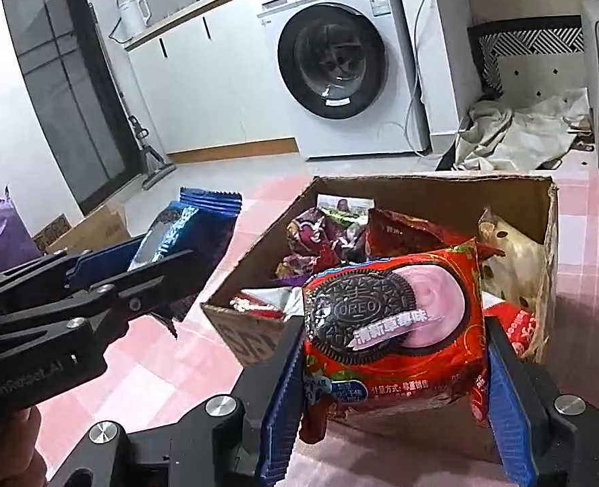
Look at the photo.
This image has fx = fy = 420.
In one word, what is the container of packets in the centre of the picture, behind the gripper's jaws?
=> Box
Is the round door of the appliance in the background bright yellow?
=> No, it is black.
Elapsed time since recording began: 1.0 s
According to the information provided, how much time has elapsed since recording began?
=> The elapsed time since recording began is 1.0 s.
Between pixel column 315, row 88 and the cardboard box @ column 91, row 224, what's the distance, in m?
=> Approx. 1.21 metres.
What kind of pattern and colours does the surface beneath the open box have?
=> The surface has a pink and white checked pattern.
